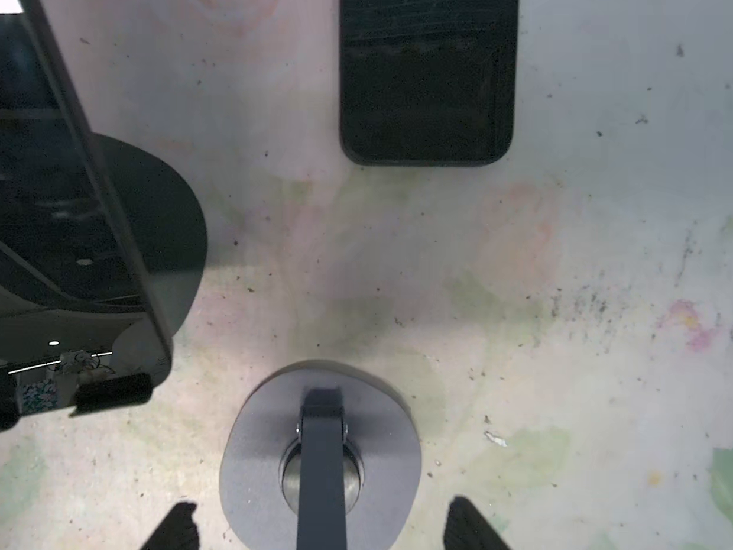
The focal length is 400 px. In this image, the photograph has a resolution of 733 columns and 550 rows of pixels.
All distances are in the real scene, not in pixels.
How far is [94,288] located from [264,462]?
0.103 meters

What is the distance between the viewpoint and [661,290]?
0.202 meters

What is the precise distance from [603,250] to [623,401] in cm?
6.6

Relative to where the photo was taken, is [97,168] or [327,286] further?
[327,286]

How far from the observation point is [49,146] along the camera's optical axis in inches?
2.66

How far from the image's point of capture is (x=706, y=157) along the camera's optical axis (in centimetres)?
20.3

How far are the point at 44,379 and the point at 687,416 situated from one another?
26.3 centimetres

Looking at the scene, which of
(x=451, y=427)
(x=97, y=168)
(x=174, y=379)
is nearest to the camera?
(x=97, y=168)

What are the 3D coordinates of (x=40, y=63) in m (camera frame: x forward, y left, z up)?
(0.061, 0.054, 0.033)

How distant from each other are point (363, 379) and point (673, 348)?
14.6 cm

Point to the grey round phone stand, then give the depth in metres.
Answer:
(261, 474), 0.158 metres

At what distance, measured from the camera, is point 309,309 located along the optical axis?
0.547ft

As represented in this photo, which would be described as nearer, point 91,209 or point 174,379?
point 91,209

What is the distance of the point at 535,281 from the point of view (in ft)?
0.617

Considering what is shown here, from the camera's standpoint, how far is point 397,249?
0.571 feet

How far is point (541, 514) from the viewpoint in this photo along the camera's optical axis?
0.635 ft

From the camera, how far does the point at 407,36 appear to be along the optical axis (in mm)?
166

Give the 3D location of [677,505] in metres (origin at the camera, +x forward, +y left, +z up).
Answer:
(0.209, -0.148, -0.104)
